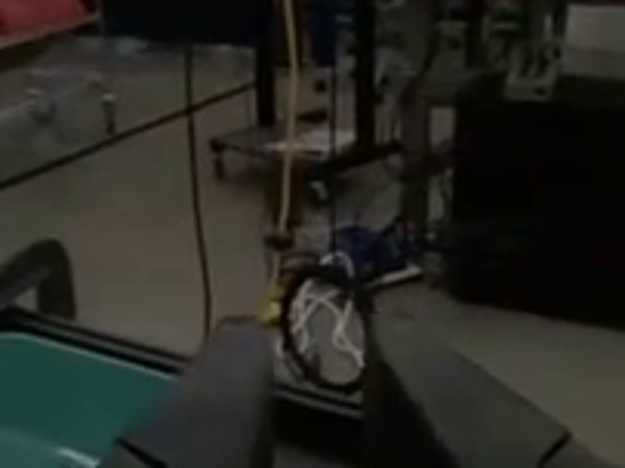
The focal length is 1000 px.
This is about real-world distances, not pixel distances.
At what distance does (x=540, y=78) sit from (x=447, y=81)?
13.28 inches

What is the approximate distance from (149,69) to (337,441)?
4.064m

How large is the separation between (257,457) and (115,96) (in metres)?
4.429

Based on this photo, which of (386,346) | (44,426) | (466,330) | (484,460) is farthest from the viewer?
(466,330)

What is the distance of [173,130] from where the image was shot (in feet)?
13.858

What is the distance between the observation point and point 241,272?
2.840 meters

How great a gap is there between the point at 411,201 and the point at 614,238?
0.673 m

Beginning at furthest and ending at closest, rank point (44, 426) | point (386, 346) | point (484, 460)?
point (44, 426) → point (386, 346) → point (484, 460)

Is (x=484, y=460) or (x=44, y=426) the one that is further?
(x=44, y=426)

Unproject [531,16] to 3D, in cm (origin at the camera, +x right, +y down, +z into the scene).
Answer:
(59.4, -59.9, 282.6)

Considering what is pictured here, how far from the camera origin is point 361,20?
3320 millimetres

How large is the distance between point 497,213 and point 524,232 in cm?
8.2

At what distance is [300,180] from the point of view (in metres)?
3.245

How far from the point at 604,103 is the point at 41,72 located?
8.121 ft

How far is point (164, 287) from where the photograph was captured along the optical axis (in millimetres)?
2749

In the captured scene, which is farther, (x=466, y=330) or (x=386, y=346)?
(x=466, y=330)

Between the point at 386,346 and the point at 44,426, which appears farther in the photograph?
the point at 44,426

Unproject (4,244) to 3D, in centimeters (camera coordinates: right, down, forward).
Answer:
(-95.2, 3.4, 303.3)

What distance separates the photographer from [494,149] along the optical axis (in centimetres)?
257.6

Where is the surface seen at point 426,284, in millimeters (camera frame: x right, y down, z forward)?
(311, 140, 2887)

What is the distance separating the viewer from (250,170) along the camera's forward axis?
3.641m

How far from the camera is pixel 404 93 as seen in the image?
10.006 ft

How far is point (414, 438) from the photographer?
0.083 metres
